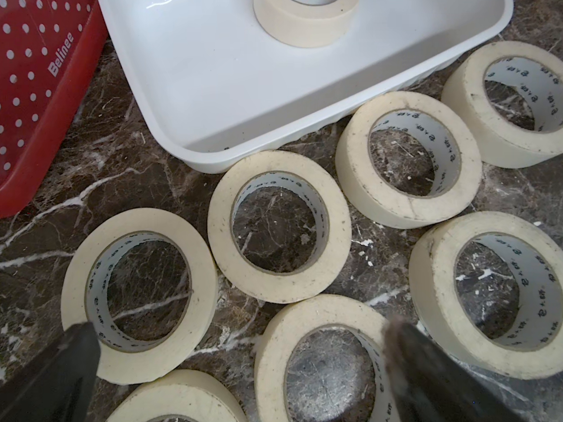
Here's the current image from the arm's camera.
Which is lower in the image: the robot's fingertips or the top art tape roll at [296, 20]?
the robot's fingertips
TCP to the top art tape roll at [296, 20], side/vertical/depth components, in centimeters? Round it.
right: 6 centimeters; up: 7 centimeters; forward: 28 centimeters
